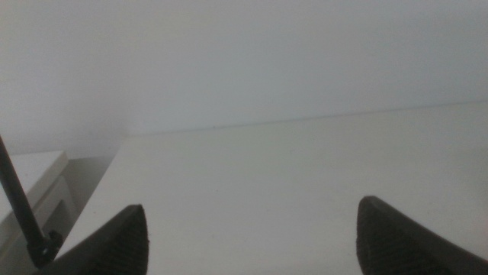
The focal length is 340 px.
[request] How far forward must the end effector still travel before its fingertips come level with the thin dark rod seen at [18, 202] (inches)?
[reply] 10.7 inches
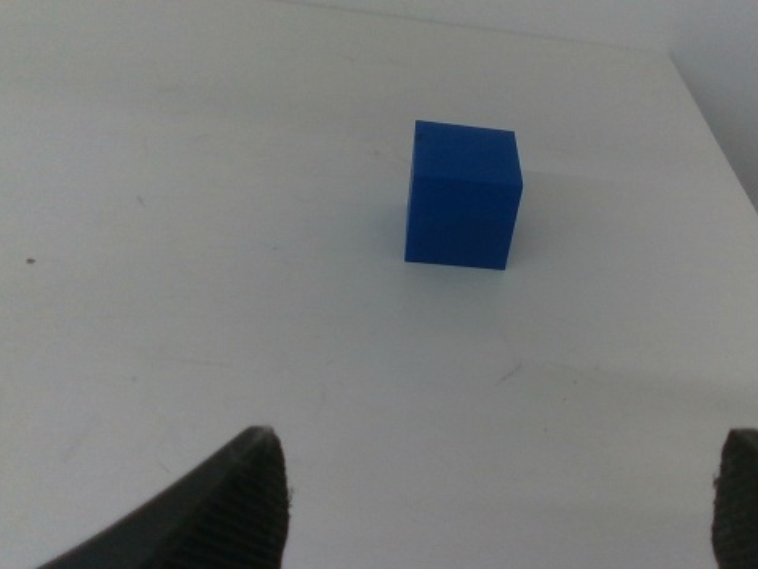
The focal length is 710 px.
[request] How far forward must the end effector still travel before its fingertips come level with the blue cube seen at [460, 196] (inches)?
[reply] 8.9 inches
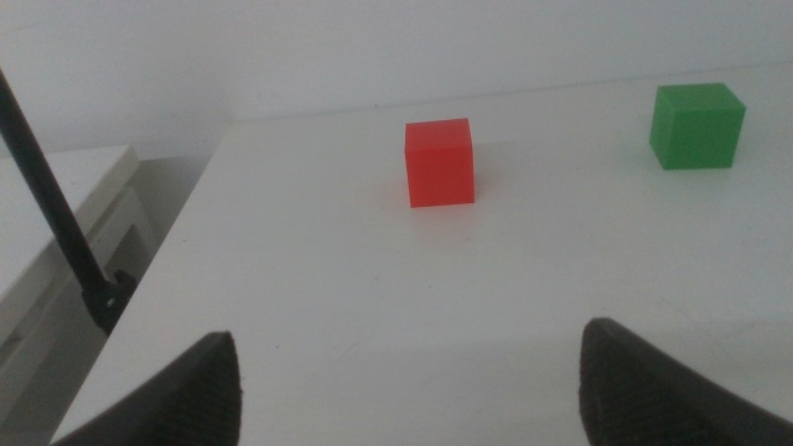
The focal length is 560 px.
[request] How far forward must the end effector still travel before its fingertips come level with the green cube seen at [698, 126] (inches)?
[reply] 13.0 inches
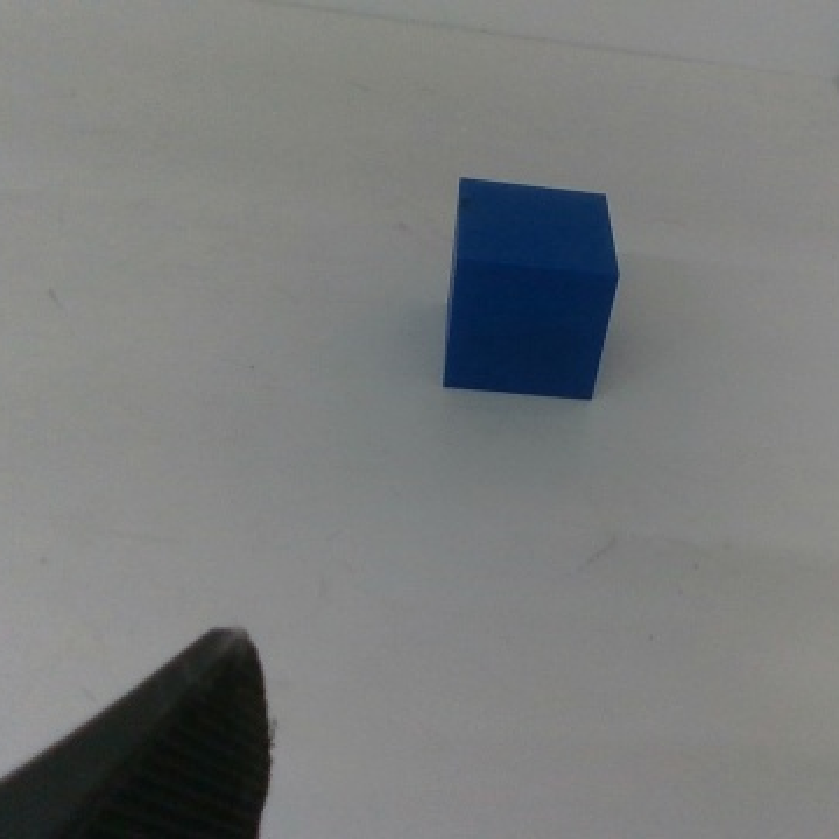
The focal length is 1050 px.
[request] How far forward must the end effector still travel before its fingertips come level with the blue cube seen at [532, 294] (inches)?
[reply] 8.8 inches
